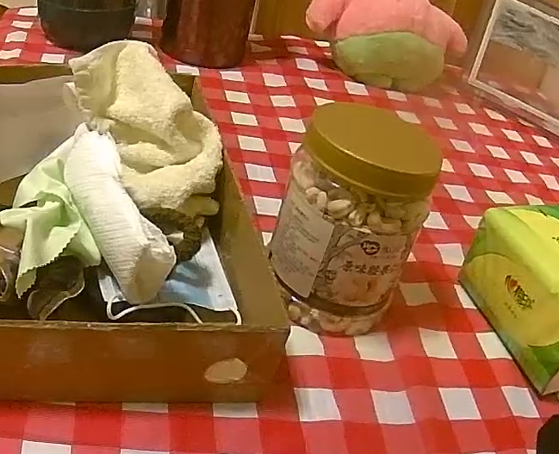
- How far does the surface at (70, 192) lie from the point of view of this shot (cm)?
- The surface at (70, 192) is at a depth of 42.2cm.
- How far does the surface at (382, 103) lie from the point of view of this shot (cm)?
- The surface at (382, 103) is at a depth of 80.5cm.
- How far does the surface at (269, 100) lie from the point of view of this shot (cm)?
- The surface at (269, 100) is at a depth of 74.7cm.
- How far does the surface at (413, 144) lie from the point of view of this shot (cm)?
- The surface at (413, 144) is at a depth of 42.5cm.
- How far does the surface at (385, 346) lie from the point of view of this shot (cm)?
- The surface at (385, 346) is at a depth of 45.5cm.
